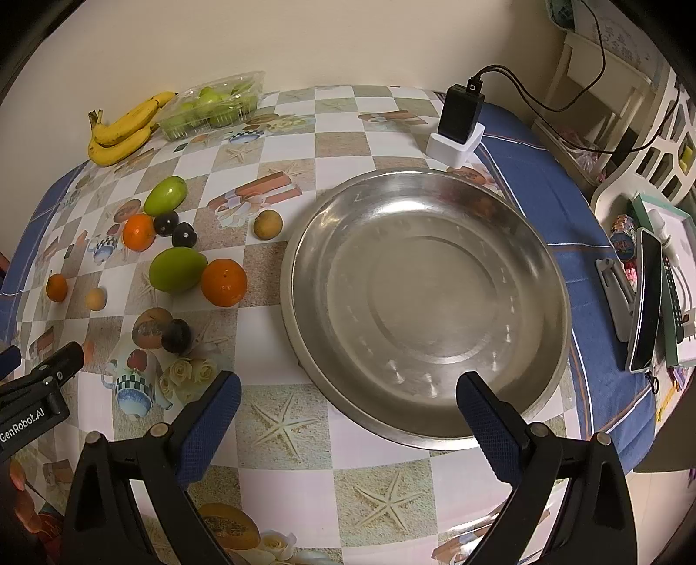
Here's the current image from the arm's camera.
Next, the distance between pixel (184, 317) and the bare metal tray near (426, 278). (Unit: centimeters) Answer in JSON.
=> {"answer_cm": 20.6}
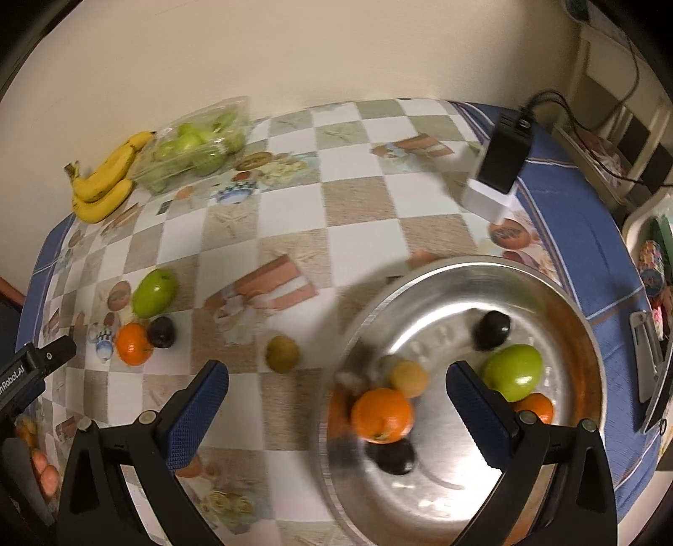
Next, the distance between the green apple near (155, 292) and the yellowish fruit near (408, 378). (Unit: centimeters) Answer in JSON.
=> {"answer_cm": 22.0}
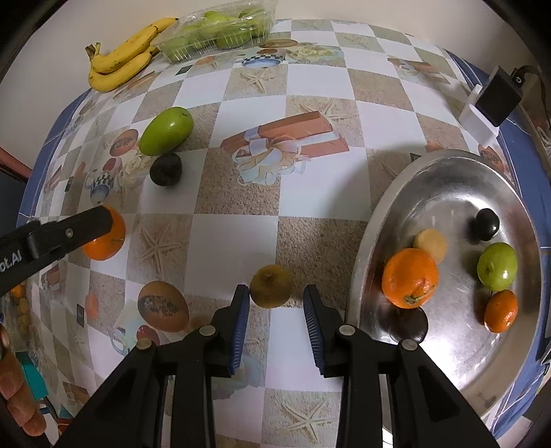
Next, the distance between the yellow-brown fruit near (271, 285) and the metal tray near (444, 193). (Unit: centimeters) Answer in JSON.
=> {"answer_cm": 15.1}
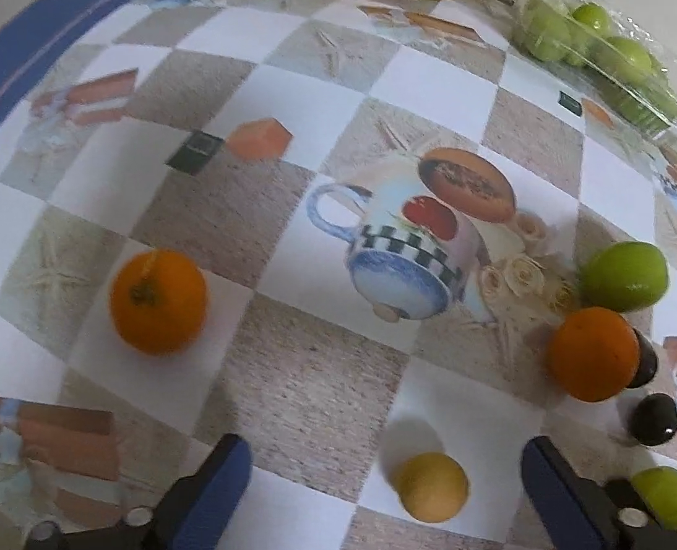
Next, the distance between the small yellow fruit near (431, 486) and the green fruit near (623, 276). (Unit: centimeters) Answer in JSON.
=> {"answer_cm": 12.4}
